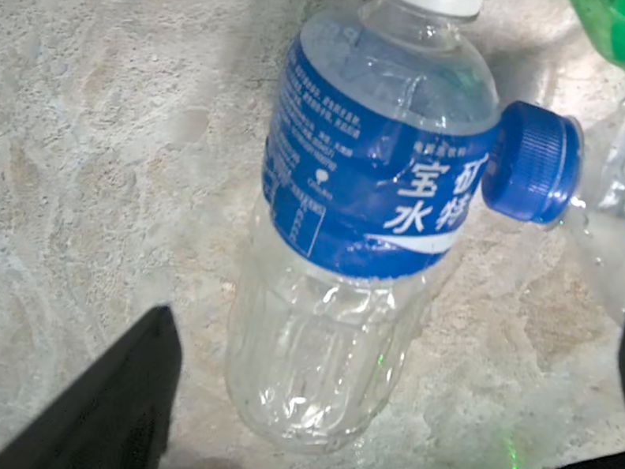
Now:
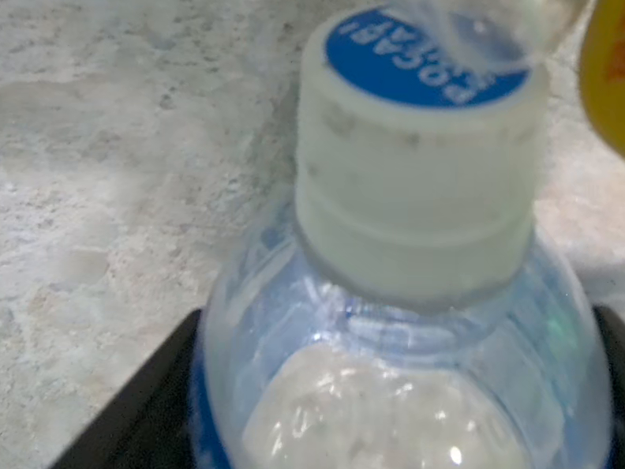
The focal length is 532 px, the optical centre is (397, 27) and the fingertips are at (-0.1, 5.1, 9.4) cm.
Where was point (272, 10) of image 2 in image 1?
out of view
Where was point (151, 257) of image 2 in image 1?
[237, 111]
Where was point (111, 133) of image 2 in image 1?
[222, 8]
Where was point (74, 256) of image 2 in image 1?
[186, 115]
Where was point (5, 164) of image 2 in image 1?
[154, 40]
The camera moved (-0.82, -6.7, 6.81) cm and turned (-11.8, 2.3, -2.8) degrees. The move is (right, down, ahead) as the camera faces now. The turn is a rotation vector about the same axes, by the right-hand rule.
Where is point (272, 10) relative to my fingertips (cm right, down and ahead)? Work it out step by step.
Match in image 1: out of view, so can't triangulate
Estimated depth ≈ 9.2 cm
Right of the camera = (x − centre x) × depth / focal length = (272 − 397) × 9.2 / 532 = -2.2 cm
Down from the camera = (y − centre y) × depth / focal length = (10 − 27) × 9.2 / 532 = -0.3 cm
Offset = (right, down, depth) − fingertips = (-2.2, -0.3, 9.2) − (-0.1, 5.1, 9.4) = (-2.1, -5.4, -0.2) cm
If I closed now, would that point be between the fingertips? no
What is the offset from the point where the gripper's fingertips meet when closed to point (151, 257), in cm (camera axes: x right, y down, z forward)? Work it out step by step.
Match in image 1: (237, 111)
Lens distortion: small
Without the rotation = (237, 111) rotated by (11.8, -2.3, 2.8) degrees = (214, -7)
Shift in y = -7 − 257 = -264 px
Pixels from centre = -7 − 27 = -34 px
Depth = (focal length × move down − pixels from centre × move ahead) / shift = (532 × (-6.7) − (-34) × 6.81) / (-264) = (-3564.4 − (-231.54)) / (-264) = -3332.86 / (-264) = 12.6 cm
Right of the camera ≈ -5.8 cm
Down from the camera ≈ 5.1 cm
Offset = (right, down, depth) − fingertips = (-5.8, 5.1, 12.6) − (-0.1, 5.1, 9.4) = (-5.7, 0.0, 3.2) cm
If I closed now, would that point be between the fingertips? no
